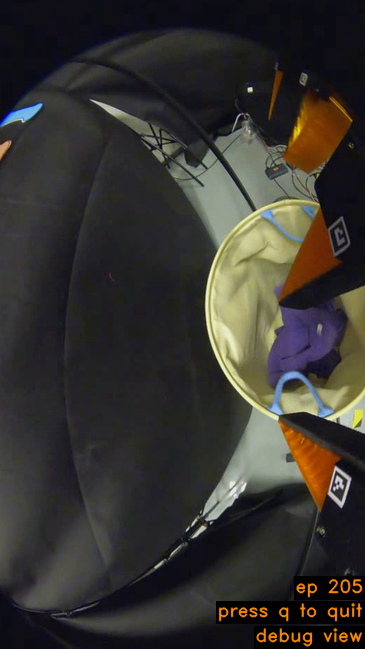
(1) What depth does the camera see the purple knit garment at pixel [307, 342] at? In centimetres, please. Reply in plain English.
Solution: I'd estimate 50.9 centimeters.
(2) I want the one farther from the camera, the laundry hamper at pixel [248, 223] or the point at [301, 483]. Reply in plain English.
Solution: Farther: the point at [301, 483]
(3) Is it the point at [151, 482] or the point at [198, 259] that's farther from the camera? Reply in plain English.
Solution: Looks like the point at [198, 259].
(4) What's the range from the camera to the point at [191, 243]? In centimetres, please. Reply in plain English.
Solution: Depth: 66.3 centimeters.
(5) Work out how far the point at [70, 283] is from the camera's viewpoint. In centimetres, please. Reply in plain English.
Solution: 33.4 centimeters.
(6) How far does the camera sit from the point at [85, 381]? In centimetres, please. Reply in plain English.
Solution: I'd say 32.7 centimeters.
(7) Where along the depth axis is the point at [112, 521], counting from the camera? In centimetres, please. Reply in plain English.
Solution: That's 25.9 centimeters.
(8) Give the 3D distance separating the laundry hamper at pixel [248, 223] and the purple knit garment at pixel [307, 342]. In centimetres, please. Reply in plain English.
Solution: About 35.8 centimeters, straight-line.
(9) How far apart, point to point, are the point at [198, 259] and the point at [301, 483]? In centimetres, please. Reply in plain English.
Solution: Roughly 90.3 centimeters in a straight line.
